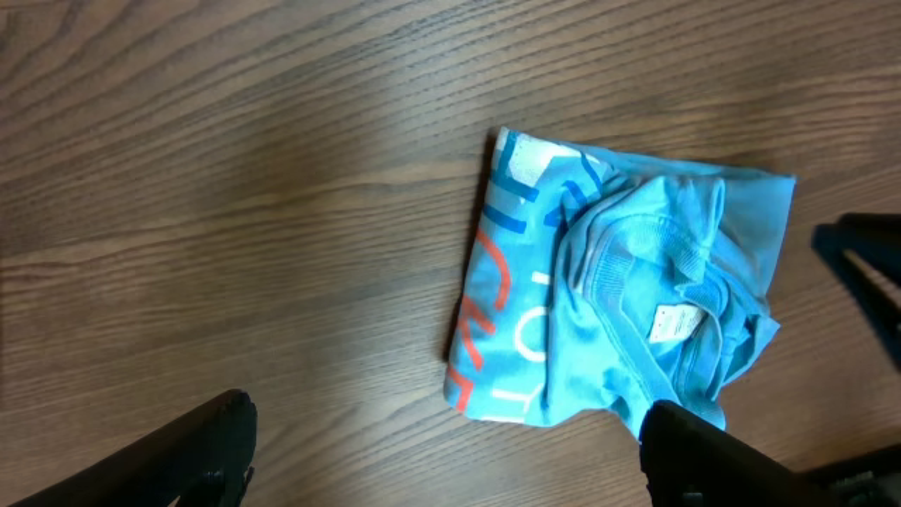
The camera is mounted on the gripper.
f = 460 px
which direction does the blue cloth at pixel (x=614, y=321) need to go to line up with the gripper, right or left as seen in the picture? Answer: Left
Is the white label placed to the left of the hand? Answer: No
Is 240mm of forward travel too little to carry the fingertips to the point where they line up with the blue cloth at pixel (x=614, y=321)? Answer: No
